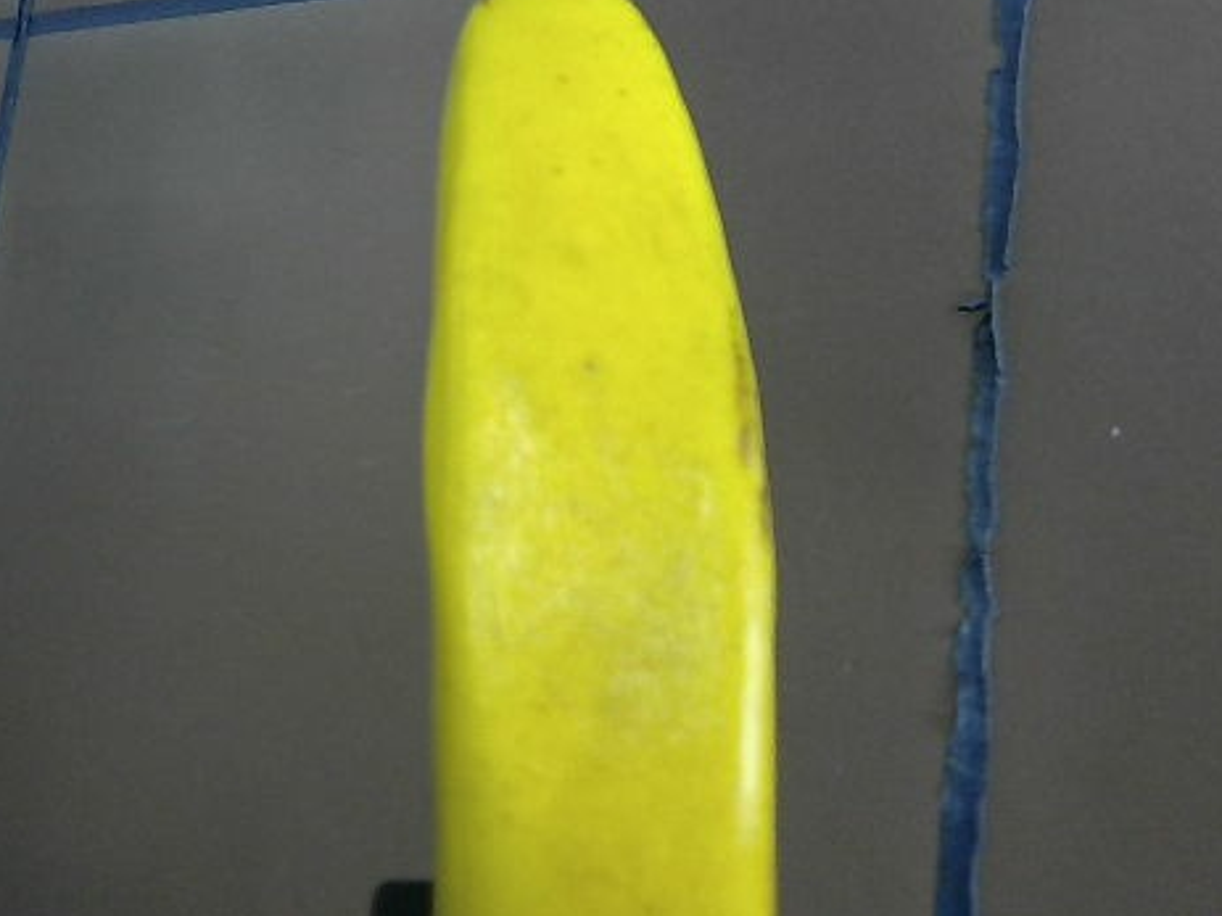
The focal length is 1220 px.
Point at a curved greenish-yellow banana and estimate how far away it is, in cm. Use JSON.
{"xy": [600, 539], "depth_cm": 10.2}
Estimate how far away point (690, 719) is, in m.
0.098
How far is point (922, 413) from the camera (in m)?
0.312
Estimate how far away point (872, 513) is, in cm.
31.4
